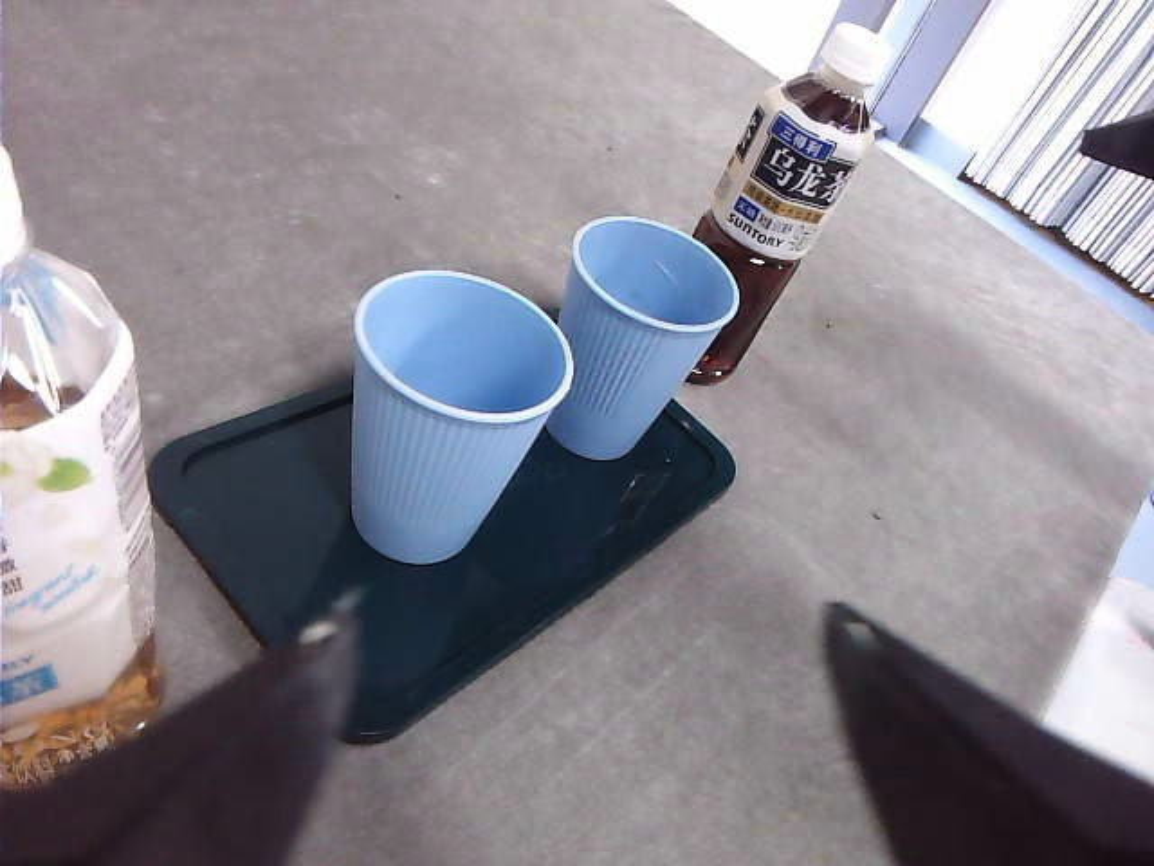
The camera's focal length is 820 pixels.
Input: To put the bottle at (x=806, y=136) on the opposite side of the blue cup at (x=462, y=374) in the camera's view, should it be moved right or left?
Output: left
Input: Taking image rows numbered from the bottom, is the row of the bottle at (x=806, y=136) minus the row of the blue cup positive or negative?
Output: positive
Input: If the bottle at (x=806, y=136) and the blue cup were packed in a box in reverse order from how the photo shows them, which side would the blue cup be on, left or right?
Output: right
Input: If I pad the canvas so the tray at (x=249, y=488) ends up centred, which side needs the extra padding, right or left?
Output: left
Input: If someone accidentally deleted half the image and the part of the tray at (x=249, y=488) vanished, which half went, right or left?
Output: left
